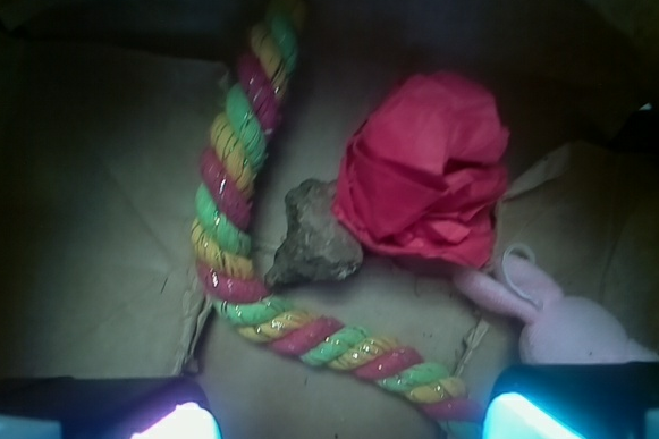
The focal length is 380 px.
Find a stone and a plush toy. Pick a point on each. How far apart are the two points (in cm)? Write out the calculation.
Stone: pixel (318, 252), depth ~ 11.1 cm
Plush toy: pixel (569, 329), depth ~ 11.9 cm
Gap across the image ~ 8.5 cm
Depth gap = 11.9 - 11.1 = 0.8 cm
Straight-line distance = sqrt(gap across the image**2 + depth gap**2) = sqrt(8.5**2 + 0.8**2) = 8.5 cm
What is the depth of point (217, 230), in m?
0.11
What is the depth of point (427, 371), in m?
0.13
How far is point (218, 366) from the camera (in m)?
0.14
